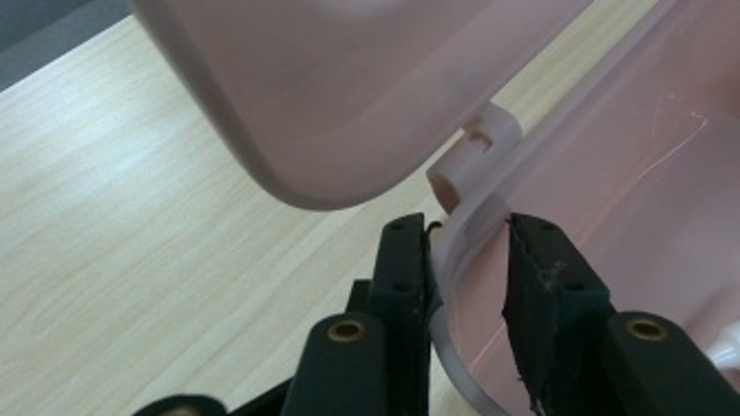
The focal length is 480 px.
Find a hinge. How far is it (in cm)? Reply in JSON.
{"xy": [471, 153], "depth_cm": 7.6}
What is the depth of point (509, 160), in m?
0.080
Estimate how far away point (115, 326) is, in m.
0.215
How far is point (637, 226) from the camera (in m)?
0.219
